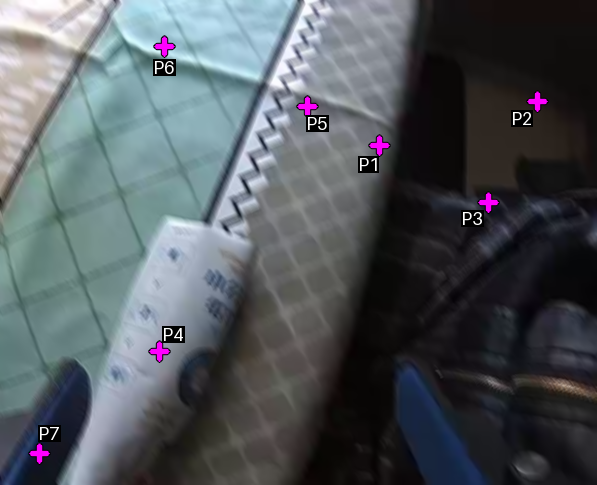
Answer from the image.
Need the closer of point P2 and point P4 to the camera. Between point P2 and point P4, the one that comes first in depth is point P4.
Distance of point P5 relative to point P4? The real-world distance between point P4 and point P5 is approximately 117 mm.
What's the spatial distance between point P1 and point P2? The distance of point P1 from point P2 is about 1141 mm.
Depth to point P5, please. The z-distance from the camera to point P5 is 197 mm.
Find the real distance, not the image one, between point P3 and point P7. The real-world distance between point P3 and point P7 is approximately 366 mm.
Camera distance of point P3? The depth of point P3 is 369 mm.
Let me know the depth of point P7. As far as I can tell, point P7 is 76 mm from the camera.
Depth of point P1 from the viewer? Point P1 sits 197 mm from the camera.
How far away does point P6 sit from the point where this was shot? Relative to the camera, point P6 sits at a depth of 195 mm.
